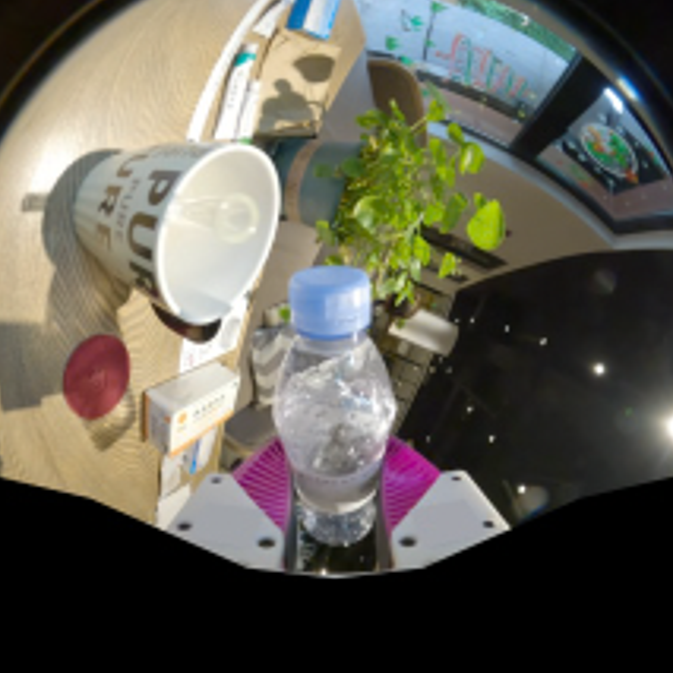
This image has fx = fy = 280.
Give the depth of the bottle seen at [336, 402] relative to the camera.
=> 8.7 cm
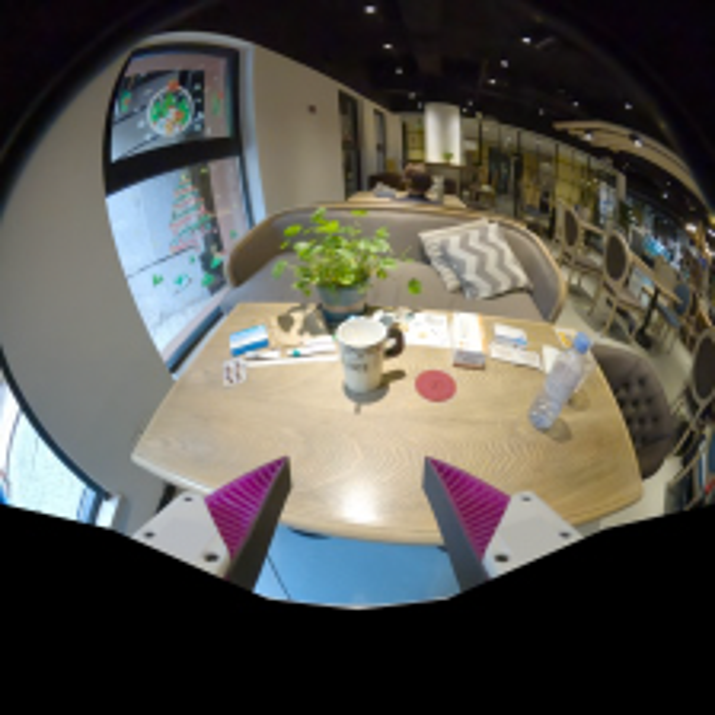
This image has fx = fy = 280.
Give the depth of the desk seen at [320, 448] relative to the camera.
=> 47.6 cm
